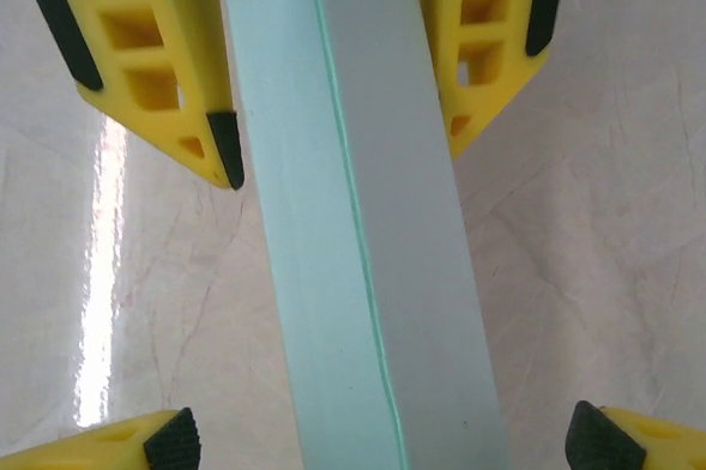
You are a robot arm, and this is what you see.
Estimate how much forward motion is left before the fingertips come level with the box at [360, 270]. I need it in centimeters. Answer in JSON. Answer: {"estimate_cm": 0.8}
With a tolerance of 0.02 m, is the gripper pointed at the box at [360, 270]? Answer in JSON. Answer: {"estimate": false}
